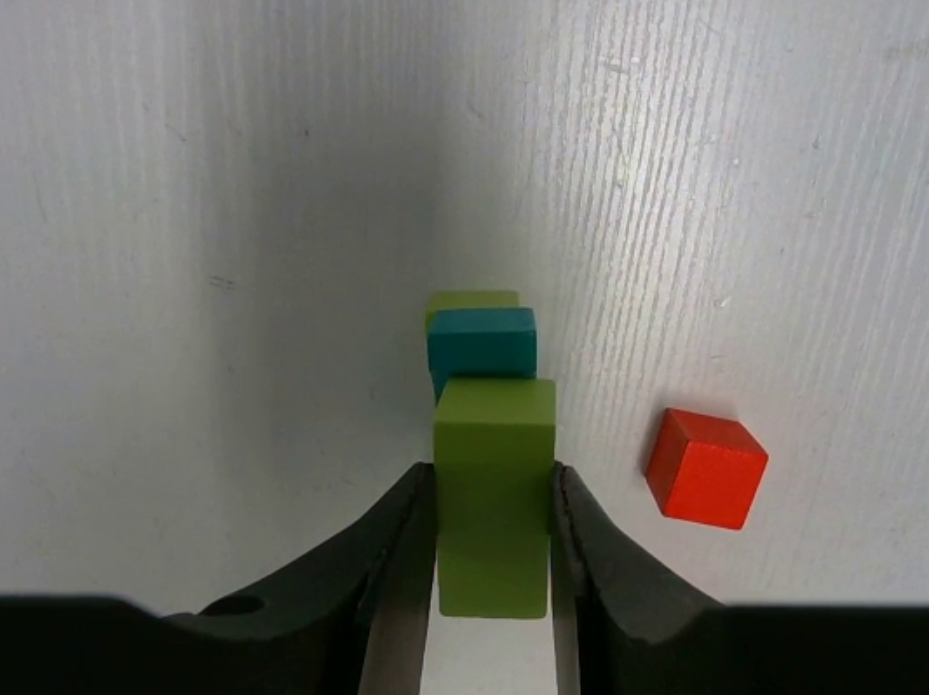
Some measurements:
<question>Sliding the red cube at (x=705, y=471) toward the lime-green block at (x=495, y=424)? Push it right or left, as the camera sees it?</question>
<answer>left</answer>
<question>If I put my fingers on the right side of the red cube at (x=705, y=471), from the camera's view, are they between the red cube at (x=705, y=471) and the lime-green block at (x=495, y=424)?</question>
<answer>no</answer>
